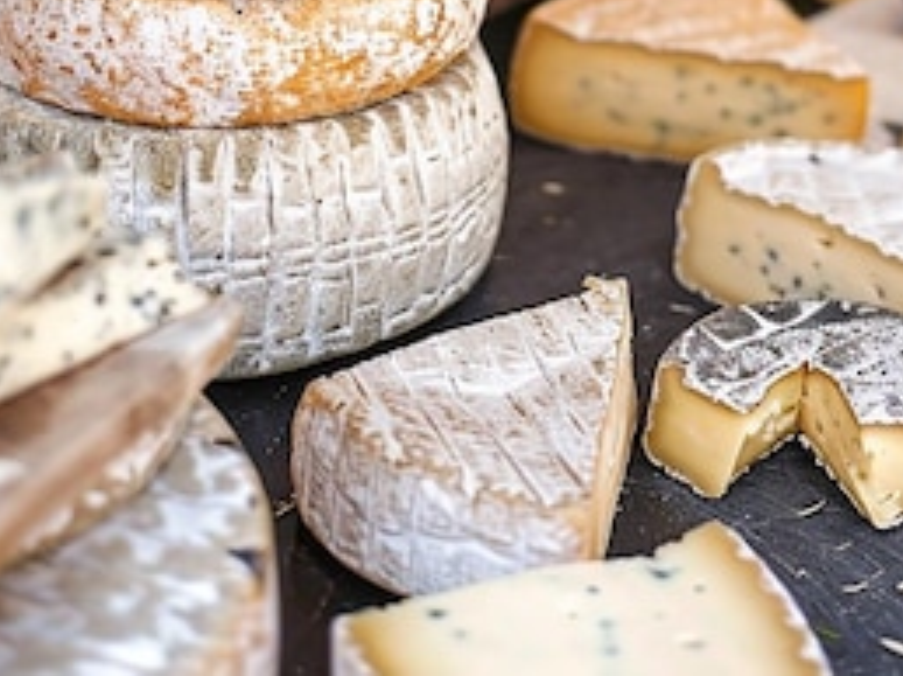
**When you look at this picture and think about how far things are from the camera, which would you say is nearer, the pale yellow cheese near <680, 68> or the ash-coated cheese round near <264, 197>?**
The ash-coated cheese round

